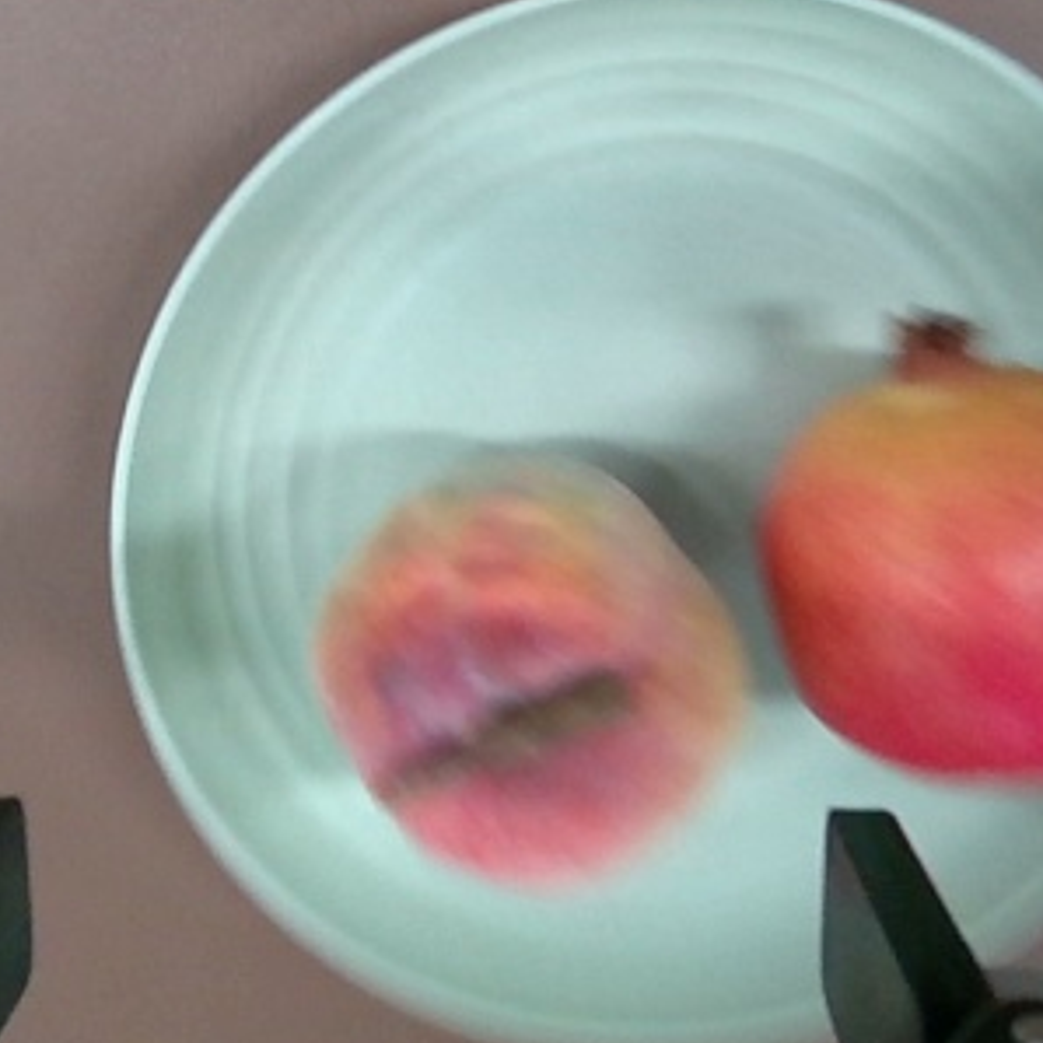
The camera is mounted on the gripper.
Query: If you rotated the image a full 360 degrees, which side of the orange-pink peach located at <533, 670> would the red-yellow fruit located at <978, 565> be on, left or right?
Result: right
Query: If a strip of tape covers one side edge of the picture far enough to hide the orange-pink peach located at <533, 670> but not the red-yellow fruit located at <978, 565>, which edge is it on: left or right?
Result: left
